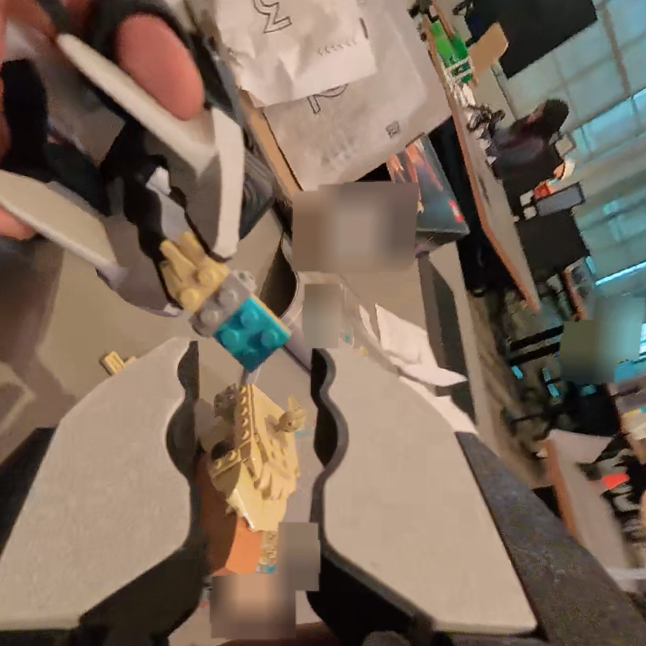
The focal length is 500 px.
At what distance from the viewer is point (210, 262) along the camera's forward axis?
0.14m

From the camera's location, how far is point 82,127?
0.18m

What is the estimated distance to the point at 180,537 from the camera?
0.07 metres

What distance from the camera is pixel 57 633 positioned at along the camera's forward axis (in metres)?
0.05

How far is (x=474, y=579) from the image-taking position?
68mm

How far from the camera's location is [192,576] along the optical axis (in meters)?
0.07

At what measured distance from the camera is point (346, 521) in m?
0.07

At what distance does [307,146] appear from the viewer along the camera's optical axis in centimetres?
48.4

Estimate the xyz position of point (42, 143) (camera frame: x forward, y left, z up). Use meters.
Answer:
(0.158, 0.093, 0.057)

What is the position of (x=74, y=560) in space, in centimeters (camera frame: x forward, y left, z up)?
(6.2, 3.5, -3.3)

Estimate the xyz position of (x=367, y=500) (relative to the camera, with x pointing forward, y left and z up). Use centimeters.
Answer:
(7.9, -0.6, -2.9)

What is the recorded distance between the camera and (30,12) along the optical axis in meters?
0.17
